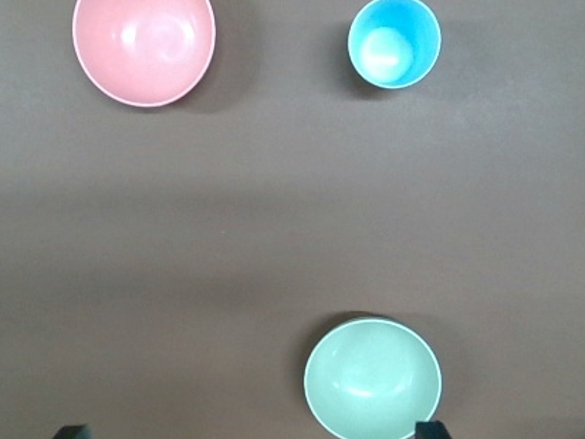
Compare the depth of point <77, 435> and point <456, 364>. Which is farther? Point <456, 364>
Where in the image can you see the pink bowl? <144, 29>
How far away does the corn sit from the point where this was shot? I can't spot any corn.
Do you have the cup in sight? Yes
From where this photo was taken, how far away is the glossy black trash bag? I can't answer that: there isn't a glossy black trash bag in the photo.
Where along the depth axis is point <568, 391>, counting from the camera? Roughly 57.4 centimeters
